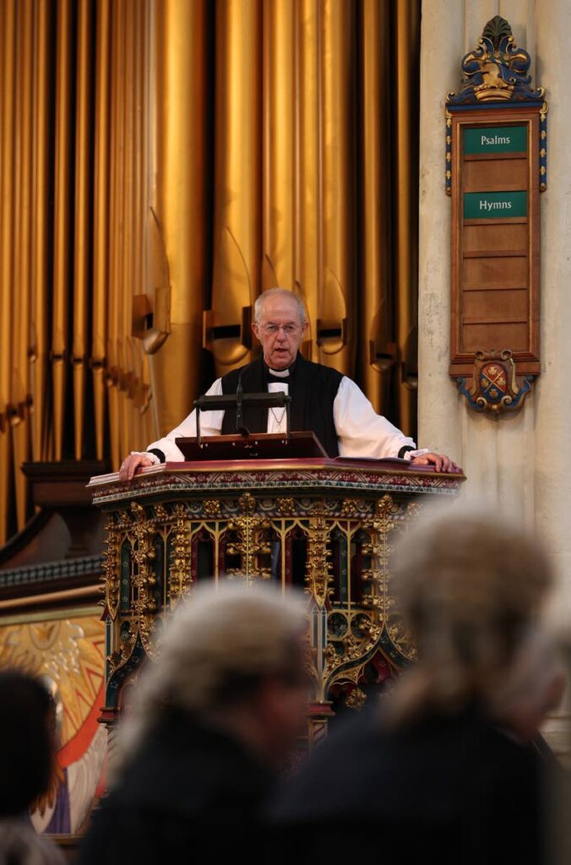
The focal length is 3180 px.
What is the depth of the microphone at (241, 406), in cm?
933.9
